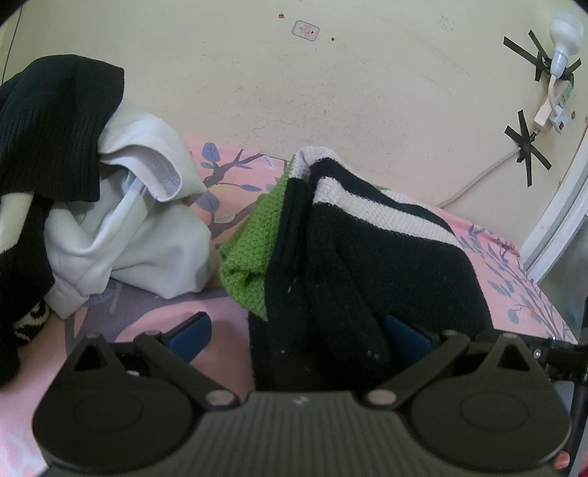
Please estimate how far the white garment at (128, 235) lies from the cream wall at (330, 91). Use a full sentence.

Going straight from the white garment at (128, 235) to the cream wall at (330, 91) covers 37.0 cm.

The cream wall at (330, 91) — depth? Use a full sentence.

The picture puts the cream wall at (330, 91) at a depth of 37.1 cm.

what's the gap in depth from the surface at (272, 413) to the white garment at (128, 235)
Use a full sentence.

How much farther the white garment at (128, 235) is than the surface at (272, 413) from the camera: 7.6 cm.

checking depth order, the surface at (238, 159) or the pink flowered bedsheet at (228, 315) nearer the camera? Use a full sentence.

The surface at (238, 159) and the pink flowered bedsheet at (228, 315) differ in depth, and the closer of them is the pink flowered bedsheet at (228, 315).

Q: distance between the pink flowered bedsheet at (228, 315) and the surface at (517, 258)? Use a full sentence.

distance from the pink flowered bedsheet at (228, 315) to the surface at (517, 258) is roughly 80.7 cm

